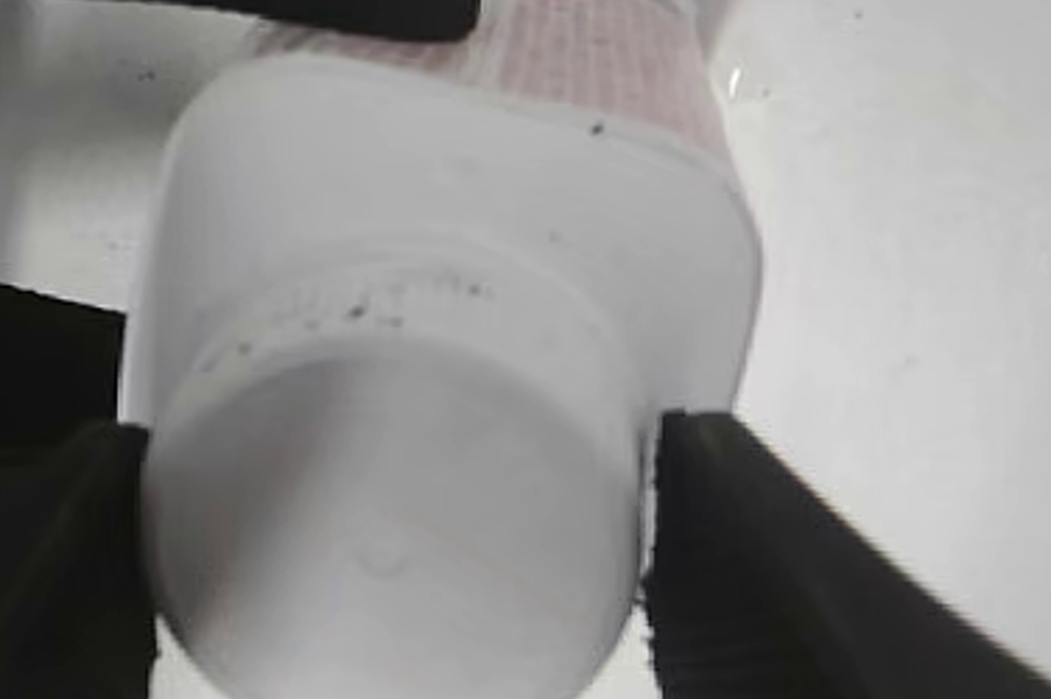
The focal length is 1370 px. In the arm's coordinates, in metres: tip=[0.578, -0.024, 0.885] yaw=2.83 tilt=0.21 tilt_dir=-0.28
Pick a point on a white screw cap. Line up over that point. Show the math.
White screw cap: at (392, 549)
Where the gripper would land: (407, 519)
Offset right in the picture ≈ 0.002 m
Offset up in the picture ≈ 0.009 m (as if seen from straight overhead; perspective puts the point's pixel below the landing spot)
Picture right, in the arm's axes = (cos(yaw), sin(yaw)) = (cos(2.83), sin(2.83)) = (-0.952, 0.307)
Picture up, in the arm's axes = (-sin(yaw), cos(yaw)) = (-0.307, -0.952)
Move = offset right × picture right + offset up × picture up = 0.002 × (-0.952, 0.307) + 0.009 × (-0.307, -0.952) = (-0.005, -0.008) m
Goal = tip + move = (0.578, -0.024) + (-0.005, -0.008) = (0.573, -0.032) m
Distance to move = √((-0.005)² + (-0.008)²) = 0.009 m
Lined up before the move (within 0.02 m)? 0.009 < 0.02, so yes
